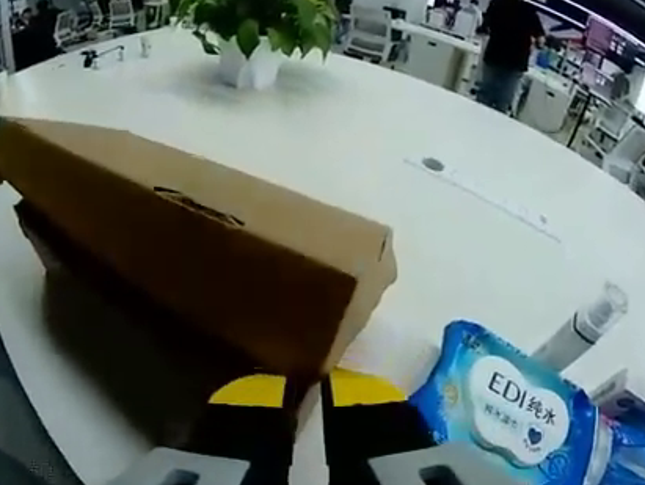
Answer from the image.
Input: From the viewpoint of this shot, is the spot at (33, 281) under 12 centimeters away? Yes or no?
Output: No.
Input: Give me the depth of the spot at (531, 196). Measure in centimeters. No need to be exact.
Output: 51 centimeters.
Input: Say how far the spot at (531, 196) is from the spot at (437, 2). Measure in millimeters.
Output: 5872 millimeters.
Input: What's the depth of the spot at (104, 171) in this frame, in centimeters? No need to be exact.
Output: 11 centimeters.
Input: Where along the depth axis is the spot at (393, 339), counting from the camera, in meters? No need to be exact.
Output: 0.28 meters.
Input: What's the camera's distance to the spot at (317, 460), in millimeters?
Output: 194 millimeters.
